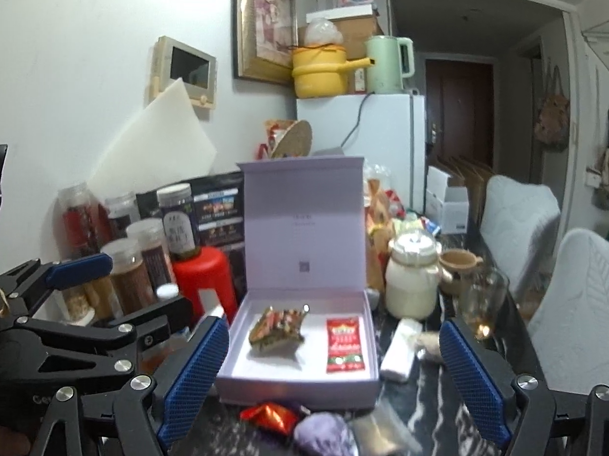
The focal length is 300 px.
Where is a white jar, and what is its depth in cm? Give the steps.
Location: (415, 273)
Edge pixels: (411, 318), (418, 231)
Apparent size = √((418 - 411)² + (318 - 231)²) = 87 px
Actual size ≈ 15.5 cm
Depth = focal length · actual size / apparent size = 300 · 15.5 / 87 = 53.4 cm
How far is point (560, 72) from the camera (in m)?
1.487
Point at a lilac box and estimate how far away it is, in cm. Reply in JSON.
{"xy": [304, 204], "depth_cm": 54.4}
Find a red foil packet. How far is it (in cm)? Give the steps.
Location: (344, 348)
Edge pixels: (328, 345), (361, 343)
Apparent size = √((361 - 328)² + (345 - 343)²) = 33 px
Actual size ≈ 5.3 cm
Depth = focal length · actual size / apparent size = 300 · 5.3 / 33 = 48.2 cm
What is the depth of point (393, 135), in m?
1.100
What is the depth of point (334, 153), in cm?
72.1
